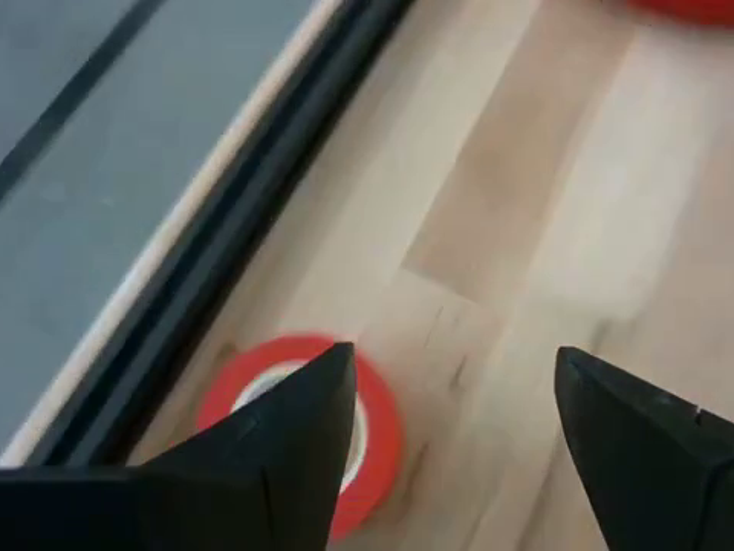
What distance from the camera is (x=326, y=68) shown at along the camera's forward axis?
0.209 m

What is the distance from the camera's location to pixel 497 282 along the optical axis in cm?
18.2

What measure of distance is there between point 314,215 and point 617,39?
153 millimetres

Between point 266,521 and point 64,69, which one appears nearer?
point 266,521

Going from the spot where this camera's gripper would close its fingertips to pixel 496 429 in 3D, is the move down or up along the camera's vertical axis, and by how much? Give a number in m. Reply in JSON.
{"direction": "down", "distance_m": 0.032}

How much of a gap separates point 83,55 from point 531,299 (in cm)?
132.6

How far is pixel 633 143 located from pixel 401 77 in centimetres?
10.2

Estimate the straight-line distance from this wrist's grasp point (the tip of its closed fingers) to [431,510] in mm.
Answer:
74

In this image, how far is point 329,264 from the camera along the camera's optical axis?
19.5cm

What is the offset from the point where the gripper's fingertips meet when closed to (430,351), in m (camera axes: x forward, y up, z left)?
(0.069, -0.007, -0.003)

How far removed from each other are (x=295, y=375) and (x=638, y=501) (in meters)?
0.059

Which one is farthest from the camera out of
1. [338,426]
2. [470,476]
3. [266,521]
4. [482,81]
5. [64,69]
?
[64,69]

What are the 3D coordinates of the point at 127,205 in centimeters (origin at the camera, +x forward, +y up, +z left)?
(104.8, 14.1, 48.2)

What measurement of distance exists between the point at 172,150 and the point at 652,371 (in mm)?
1092

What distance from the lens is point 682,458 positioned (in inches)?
2.34

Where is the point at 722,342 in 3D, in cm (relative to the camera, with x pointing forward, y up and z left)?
(16.1, -2.3, -12.4)

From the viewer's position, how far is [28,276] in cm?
101.9

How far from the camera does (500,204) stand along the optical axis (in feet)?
0.631

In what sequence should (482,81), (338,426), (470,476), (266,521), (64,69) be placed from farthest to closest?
1. (64,69)
2. (482,81)
3. (470,476)
4. (338,426)
5. (266,521)

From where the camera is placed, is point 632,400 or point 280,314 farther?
point 280,314

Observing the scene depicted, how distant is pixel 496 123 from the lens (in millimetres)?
205

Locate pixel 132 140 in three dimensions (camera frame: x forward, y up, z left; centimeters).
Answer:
(110.6, 29.0, 49.9)

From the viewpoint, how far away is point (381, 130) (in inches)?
8.36

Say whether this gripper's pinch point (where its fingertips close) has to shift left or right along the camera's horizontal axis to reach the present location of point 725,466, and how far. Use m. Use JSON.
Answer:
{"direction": "right", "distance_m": 0.023}

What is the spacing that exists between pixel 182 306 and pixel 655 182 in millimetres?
181

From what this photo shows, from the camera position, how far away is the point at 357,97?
0.218m

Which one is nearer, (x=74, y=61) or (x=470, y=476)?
(x=470, y=476)
